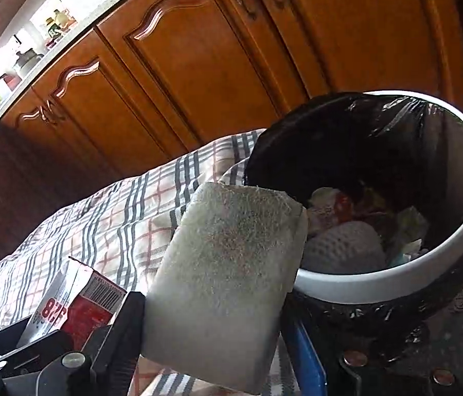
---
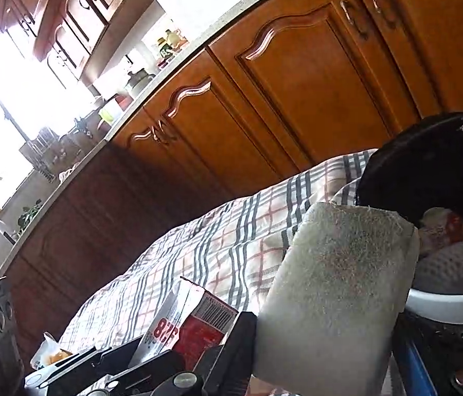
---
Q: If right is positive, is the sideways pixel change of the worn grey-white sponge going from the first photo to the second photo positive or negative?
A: positive
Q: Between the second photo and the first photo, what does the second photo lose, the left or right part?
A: right
